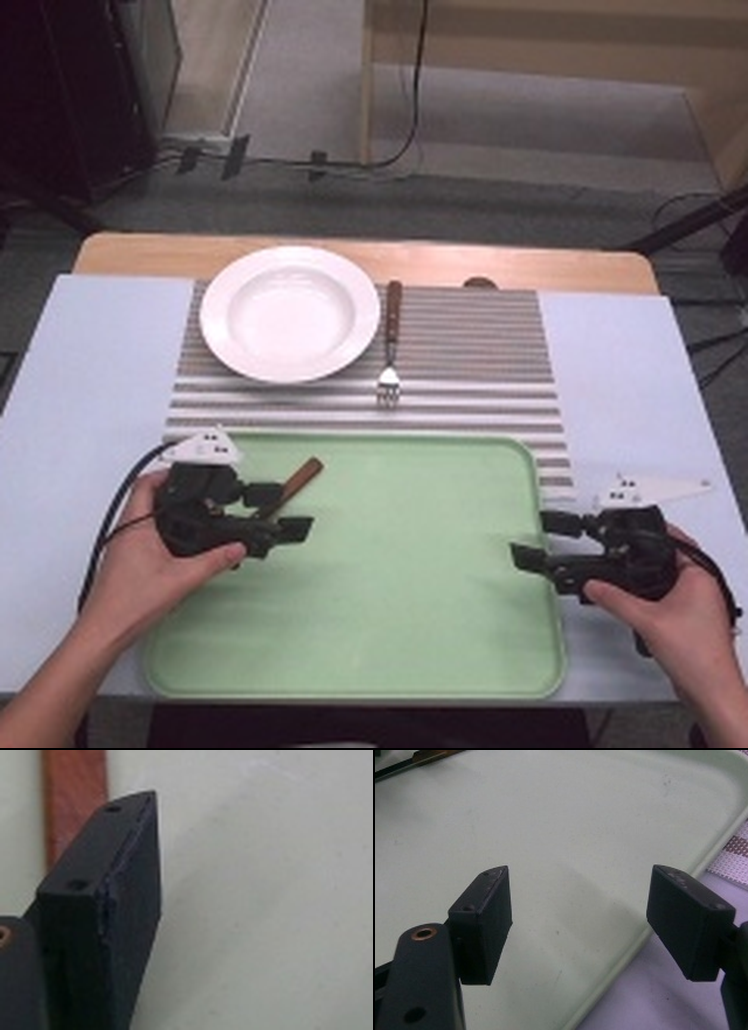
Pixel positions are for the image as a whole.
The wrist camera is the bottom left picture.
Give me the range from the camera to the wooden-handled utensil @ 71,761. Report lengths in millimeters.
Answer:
137
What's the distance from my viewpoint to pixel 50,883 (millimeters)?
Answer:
74
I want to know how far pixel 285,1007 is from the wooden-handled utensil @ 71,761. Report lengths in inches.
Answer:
3.1
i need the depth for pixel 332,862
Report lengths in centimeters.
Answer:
15.5
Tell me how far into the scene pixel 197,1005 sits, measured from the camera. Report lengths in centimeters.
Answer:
13.0
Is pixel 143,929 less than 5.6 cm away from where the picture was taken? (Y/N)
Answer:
N
